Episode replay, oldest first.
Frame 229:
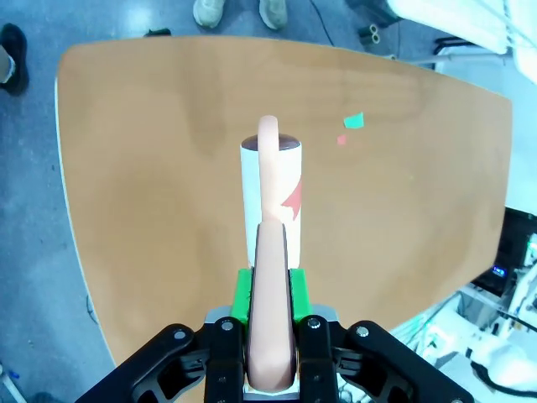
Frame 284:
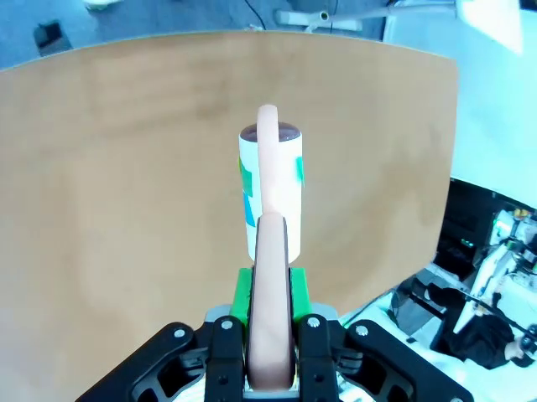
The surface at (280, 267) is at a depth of 13 cm.
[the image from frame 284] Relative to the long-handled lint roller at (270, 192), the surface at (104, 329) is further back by 23 cm.
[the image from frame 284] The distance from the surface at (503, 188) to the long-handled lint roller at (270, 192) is 143 cm.
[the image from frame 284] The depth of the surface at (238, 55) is 36 cm.
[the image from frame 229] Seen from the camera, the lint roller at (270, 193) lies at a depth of 15 cm.
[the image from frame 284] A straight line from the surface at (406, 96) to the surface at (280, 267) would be 54 cm long.
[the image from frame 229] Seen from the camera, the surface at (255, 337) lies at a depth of 10 cm.
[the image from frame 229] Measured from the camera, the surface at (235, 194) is 41 cm away.
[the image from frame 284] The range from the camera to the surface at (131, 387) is 7 cm.
